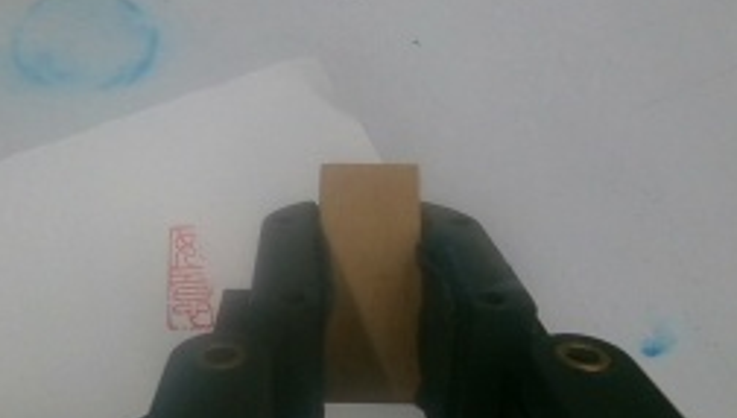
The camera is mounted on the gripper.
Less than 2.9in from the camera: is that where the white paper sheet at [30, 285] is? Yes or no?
No.
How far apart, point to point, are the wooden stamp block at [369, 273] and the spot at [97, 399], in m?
~0.106m.
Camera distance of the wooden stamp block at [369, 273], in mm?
~96mm.
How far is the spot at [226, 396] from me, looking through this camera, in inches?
~2.6in.
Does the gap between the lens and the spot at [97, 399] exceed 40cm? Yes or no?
No.
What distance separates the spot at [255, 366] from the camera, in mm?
~70mm.
